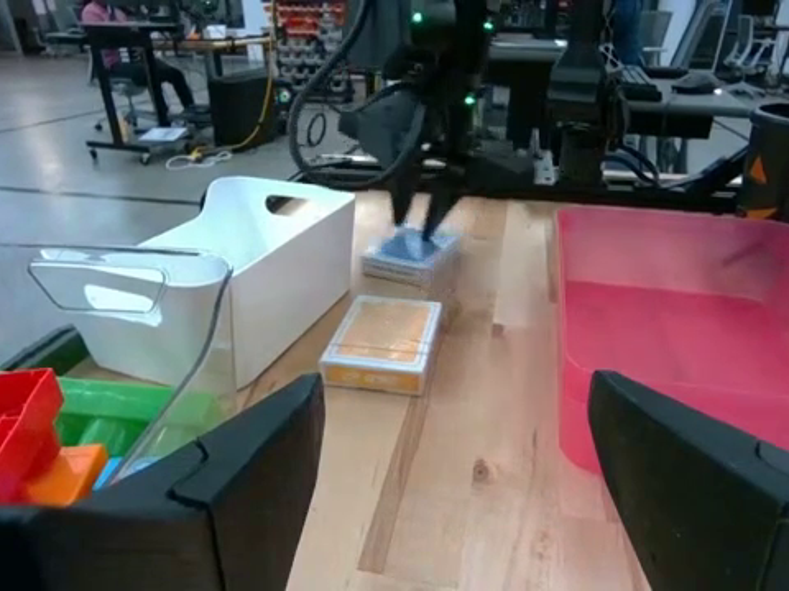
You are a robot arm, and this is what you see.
L/R of the orange box near x=63, y=485 w.r.t. gripper: left
wrist-cam vertical offset from the gripper's centerline to the orange box near x=63, y=485: 95 millimeters down
fingers to the orange box near x=63, y=485 forward along the tool axis: 86 millimeters
